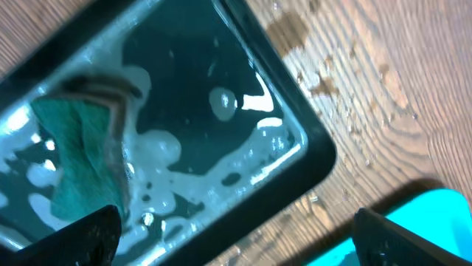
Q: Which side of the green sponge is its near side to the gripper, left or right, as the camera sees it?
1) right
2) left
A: 1) right
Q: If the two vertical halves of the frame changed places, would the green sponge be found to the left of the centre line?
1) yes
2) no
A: 2) no
